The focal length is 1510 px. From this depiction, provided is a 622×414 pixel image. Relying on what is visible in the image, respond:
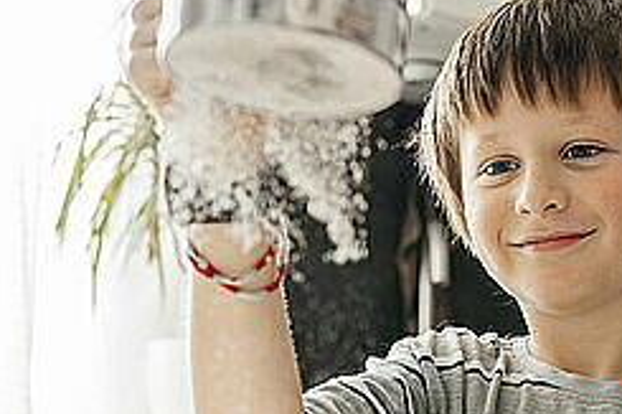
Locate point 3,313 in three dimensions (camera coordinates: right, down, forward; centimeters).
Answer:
(-39, 13, 192)

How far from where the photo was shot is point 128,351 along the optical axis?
2.17 m

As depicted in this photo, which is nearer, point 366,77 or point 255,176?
point 366,77

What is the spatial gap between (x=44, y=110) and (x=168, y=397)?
42 cm

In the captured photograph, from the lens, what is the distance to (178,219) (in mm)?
775

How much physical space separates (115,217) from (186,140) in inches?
57.9

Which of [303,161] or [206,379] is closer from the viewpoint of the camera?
[303,161]

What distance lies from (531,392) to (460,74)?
0.21 meters

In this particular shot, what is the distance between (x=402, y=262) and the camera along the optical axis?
2.46 m

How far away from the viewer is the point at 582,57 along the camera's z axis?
91cm

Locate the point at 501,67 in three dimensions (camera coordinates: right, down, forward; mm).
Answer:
(116, -85, 921)

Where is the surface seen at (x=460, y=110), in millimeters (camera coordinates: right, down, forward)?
(95, -61, 951)

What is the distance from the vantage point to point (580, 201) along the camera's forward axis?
88cm

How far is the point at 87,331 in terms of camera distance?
2.11 metres

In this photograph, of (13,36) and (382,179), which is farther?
(382,179)

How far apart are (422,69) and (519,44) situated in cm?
140

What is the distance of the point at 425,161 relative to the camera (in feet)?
3.51

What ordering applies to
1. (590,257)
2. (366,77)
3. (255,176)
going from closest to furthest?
(366,77)
(255,176)
(590,257)

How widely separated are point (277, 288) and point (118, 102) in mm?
1237

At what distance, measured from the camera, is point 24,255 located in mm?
1945

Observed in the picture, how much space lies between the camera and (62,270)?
6.79ft

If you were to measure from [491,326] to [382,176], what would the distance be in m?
0.31

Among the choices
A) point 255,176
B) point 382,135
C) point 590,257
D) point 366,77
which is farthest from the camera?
point 382,135
